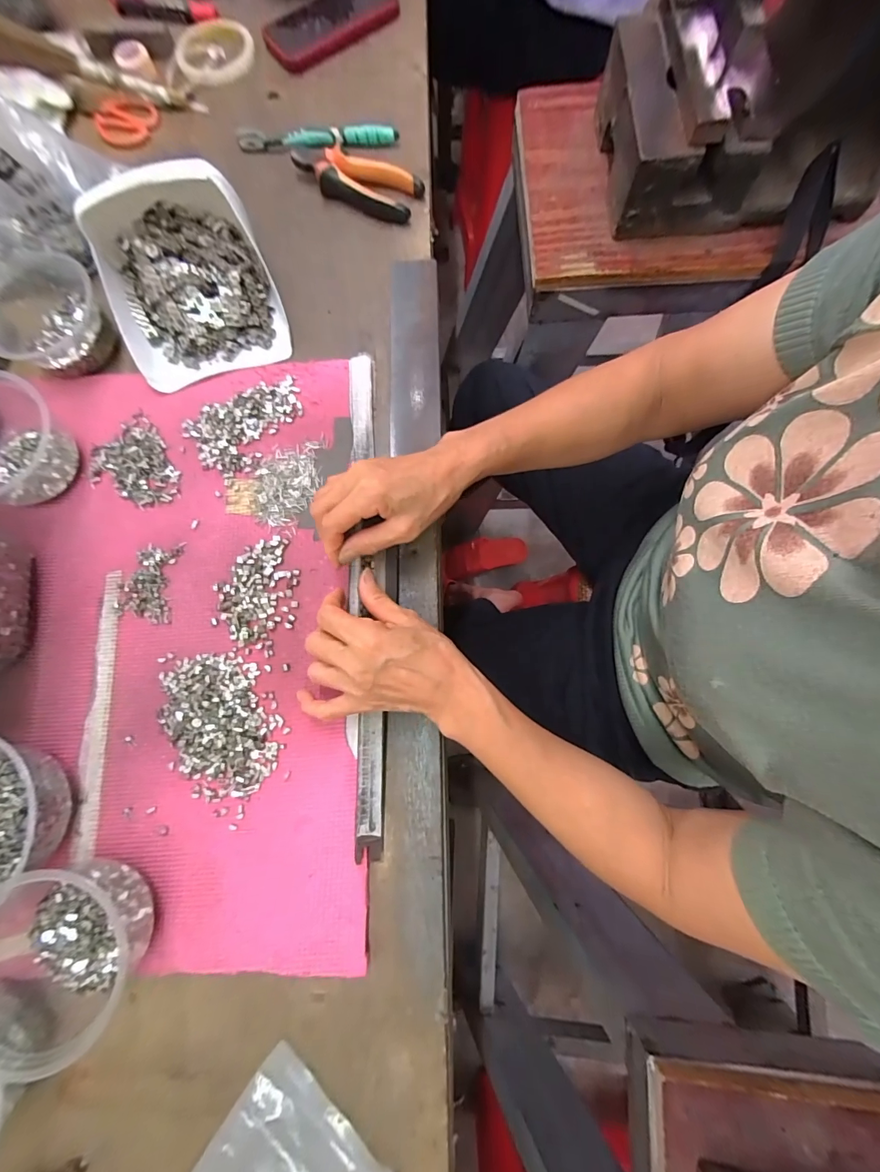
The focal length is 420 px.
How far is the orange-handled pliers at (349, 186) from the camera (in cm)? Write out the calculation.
Edges: (291, 160), (410, 210)
Actual span across the line of sight ≈ 14.4 cm
Span in pixels = √((410 - 291)² + (210 - 160)²) = 129 px
Depth = focal length × actual span / span in pixels = 420 × 14.4 / 129 = 46.9 cm
